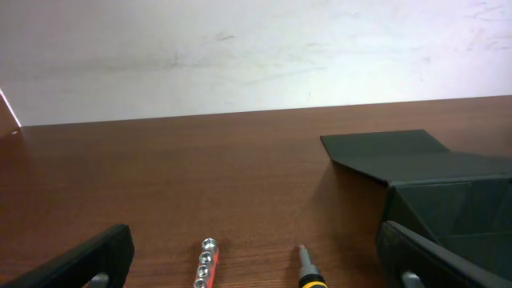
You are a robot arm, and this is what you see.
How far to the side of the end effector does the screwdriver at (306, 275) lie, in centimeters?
4.6 centimeters right

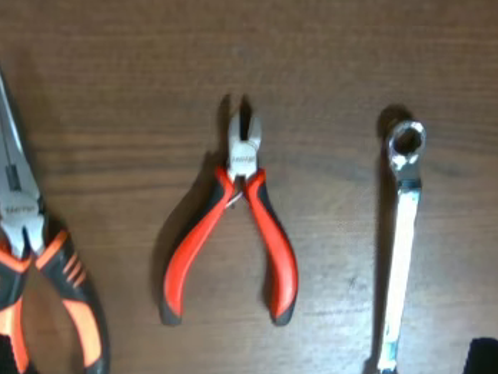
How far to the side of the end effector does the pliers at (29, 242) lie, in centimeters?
9.3 centimeters left

